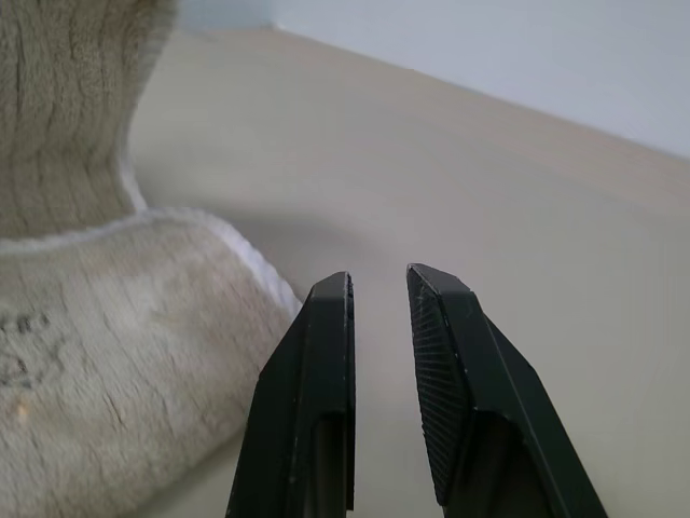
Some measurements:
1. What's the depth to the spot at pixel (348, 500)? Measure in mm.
approx. 63mm
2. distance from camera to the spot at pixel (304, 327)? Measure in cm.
approx. 7.3cm
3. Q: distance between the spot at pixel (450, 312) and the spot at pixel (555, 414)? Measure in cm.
approx. 2.2cm
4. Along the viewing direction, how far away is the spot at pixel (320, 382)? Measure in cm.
approx. 6.2cm
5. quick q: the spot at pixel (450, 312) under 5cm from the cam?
no
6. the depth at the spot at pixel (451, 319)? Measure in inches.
approx. 2.8in
